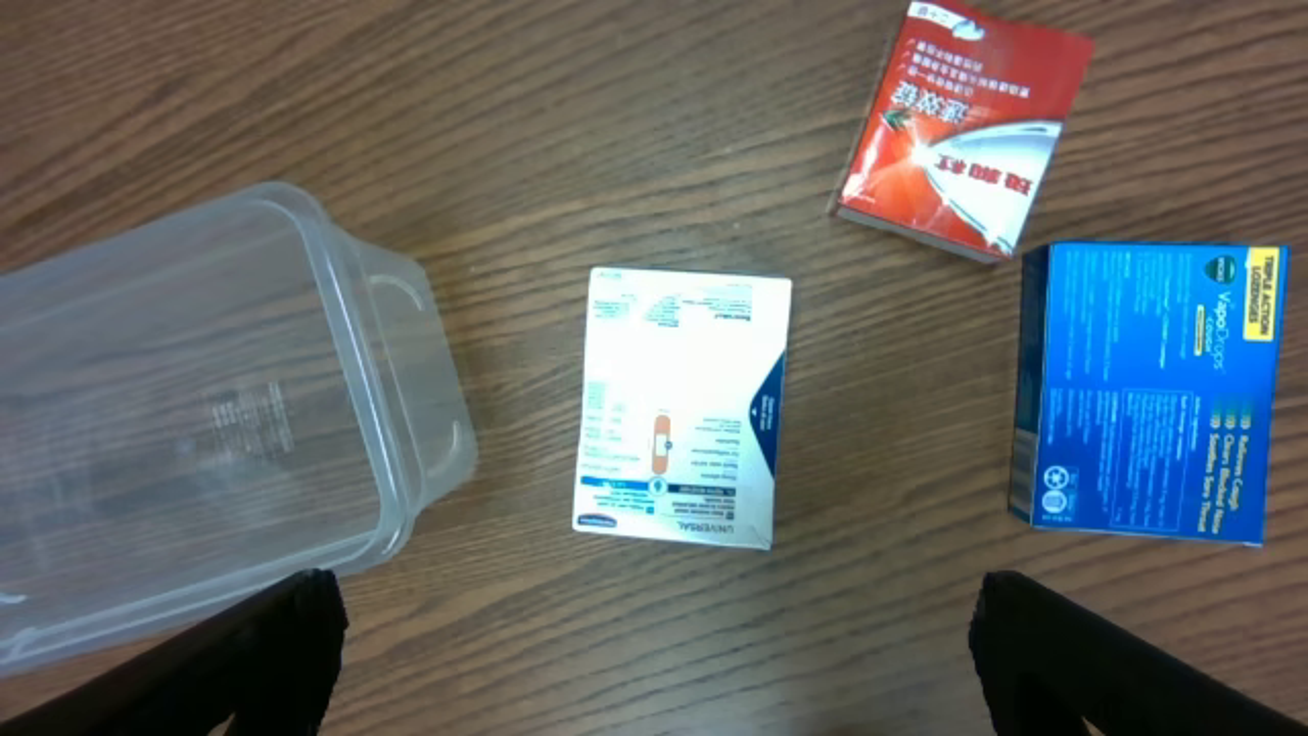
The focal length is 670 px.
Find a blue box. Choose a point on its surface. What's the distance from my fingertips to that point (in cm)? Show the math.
Where the fingertips would meet: pixel (646, 608), depth: about 9.5 cm
Blue box: pixel (1151, 315), depth: about 24.9 cm
Forward = object depth - fingertip depth = 24.9 - 9.5 = 15.4 cm
Right of the fingertips: about 19.1 cm
Down from the fingertips: about -5.3 cm
Distance = sqrt(forward^2 + right^2 + down^2) = sqrt(15.4^2 + 19.1^2 + (-5.3)^2) = 25.1 cm
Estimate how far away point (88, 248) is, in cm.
23.8
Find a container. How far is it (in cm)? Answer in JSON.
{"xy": [238, 440], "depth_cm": 33.0}
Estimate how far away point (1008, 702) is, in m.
0.085
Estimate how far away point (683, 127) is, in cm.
29.9
